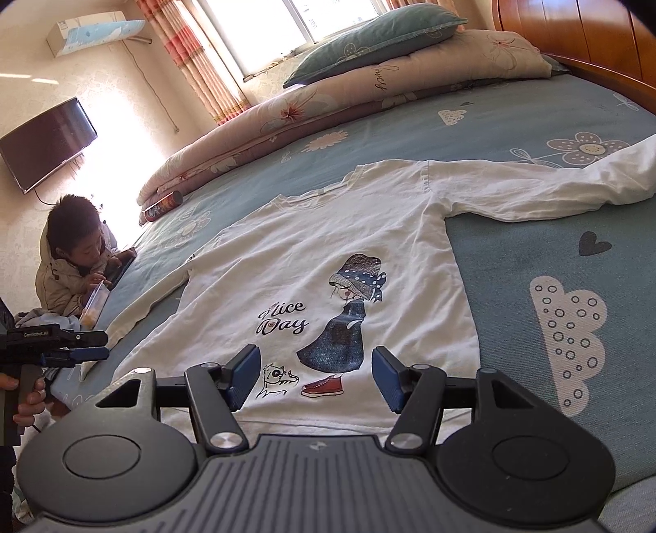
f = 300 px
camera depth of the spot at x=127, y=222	1826 mm
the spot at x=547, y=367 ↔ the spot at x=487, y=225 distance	184 mm
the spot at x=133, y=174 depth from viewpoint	1916 mm
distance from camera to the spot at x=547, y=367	177 mm
